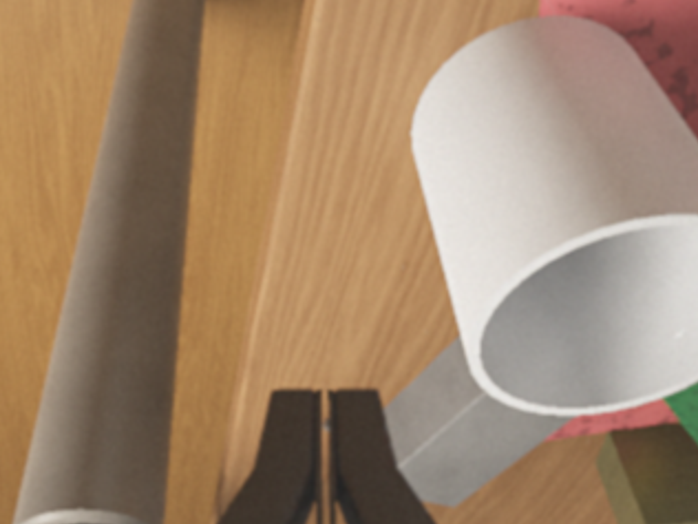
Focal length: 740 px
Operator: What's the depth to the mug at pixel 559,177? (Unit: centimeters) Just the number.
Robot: 19
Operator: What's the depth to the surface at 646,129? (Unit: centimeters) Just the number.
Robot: 20
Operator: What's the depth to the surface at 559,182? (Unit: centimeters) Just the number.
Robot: 19
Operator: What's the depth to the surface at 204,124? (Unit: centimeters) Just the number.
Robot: 118
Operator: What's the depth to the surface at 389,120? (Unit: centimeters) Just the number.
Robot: 27
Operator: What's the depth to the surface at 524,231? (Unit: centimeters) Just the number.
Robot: 19
